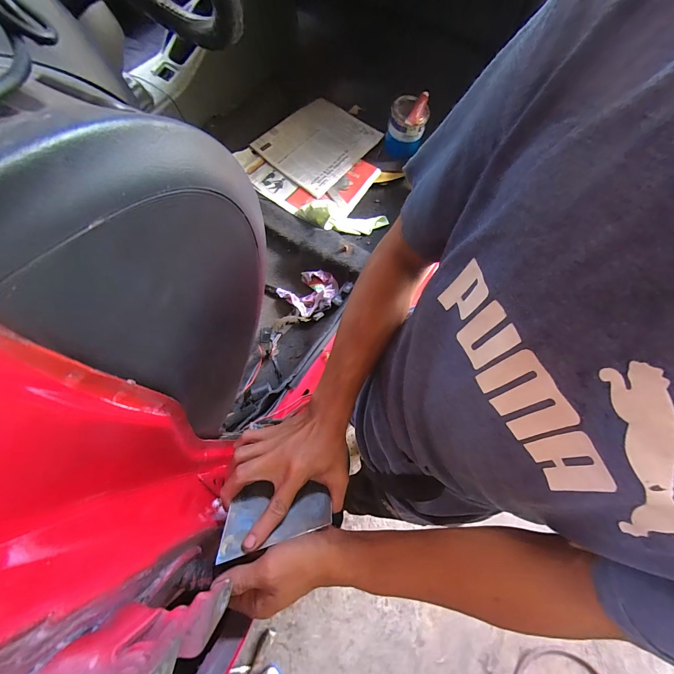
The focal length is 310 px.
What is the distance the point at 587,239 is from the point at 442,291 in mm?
116

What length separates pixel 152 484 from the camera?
27.0 cm

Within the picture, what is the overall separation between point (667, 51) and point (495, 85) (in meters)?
0.093

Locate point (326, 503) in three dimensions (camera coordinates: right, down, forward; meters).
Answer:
(-0.011, 0.171, 0.320)

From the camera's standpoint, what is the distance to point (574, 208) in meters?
0.159

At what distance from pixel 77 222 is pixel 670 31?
0.862 ft

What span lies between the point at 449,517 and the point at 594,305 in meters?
0.341

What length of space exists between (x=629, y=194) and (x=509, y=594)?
0.293 metres

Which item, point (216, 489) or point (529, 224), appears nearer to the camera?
point (529, 224)

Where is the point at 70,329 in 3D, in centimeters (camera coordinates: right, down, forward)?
(-12.5, -0.3, 14.7)

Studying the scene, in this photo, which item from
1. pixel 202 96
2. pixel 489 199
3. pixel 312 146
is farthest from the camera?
pixel 312 146

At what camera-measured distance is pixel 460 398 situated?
0.846ft

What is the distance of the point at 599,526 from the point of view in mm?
208

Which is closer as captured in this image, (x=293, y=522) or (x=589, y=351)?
(x=589, y=351)

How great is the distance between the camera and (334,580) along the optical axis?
0.276 meters

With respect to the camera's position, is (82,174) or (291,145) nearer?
(82,174)

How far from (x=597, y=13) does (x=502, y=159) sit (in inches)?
2.66

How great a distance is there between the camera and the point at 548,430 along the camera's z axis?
8.06 inches

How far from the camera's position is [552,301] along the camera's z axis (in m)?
0.177

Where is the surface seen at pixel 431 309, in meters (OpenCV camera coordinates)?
(0.085, -0.025, 0.281)

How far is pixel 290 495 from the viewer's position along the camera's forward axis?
29.3 centimetres

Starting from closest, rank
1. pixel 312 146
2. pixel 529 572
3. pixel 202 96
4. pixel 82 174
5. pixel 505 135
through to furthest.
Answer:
1. pixel 82 174
2. pixel 505 135
3. pixel 529 572
4. pixel 202 96
5. pixel 312 146

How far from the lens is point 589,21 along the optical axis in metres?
0.150
